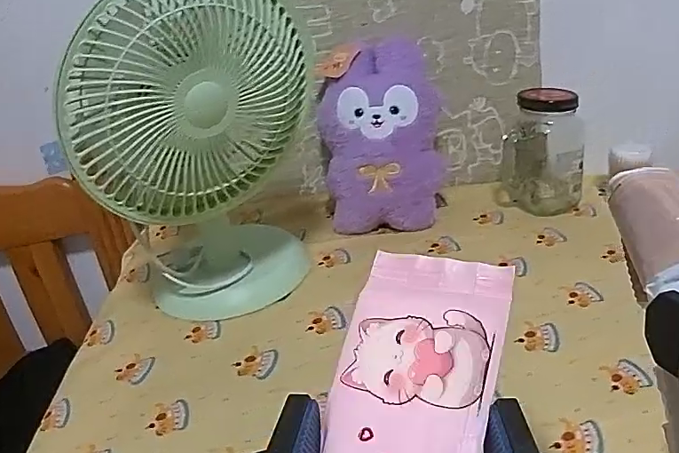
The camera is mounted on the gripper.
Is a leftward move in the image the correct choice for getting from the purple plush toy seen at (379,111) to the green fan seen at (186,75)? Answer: yes
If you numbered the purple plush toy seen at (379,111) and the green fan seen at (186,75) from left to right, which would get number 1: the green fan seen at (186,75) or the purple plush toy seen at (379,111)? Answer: the green fan
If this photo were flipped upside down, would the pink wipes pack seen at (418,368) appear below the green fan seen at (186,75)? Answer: no
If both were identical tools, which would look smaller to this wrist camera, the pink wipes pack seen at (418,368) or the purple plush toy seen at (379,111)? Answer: the purple plush toy
